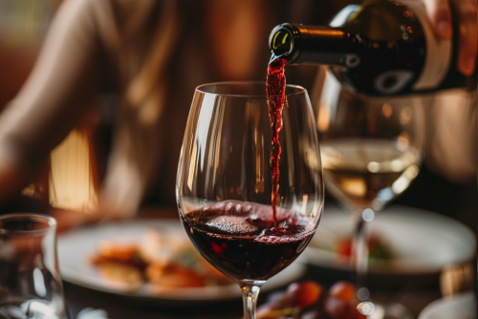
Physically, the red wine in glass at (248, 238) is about 81mm in length.
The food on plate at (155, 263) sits 765mm from the camera.
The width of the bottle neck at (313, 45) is 25mm.
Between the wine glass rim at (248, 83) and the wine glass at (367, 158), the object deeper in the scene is the wine glass.
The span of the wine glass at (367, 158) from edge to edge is 90mm.
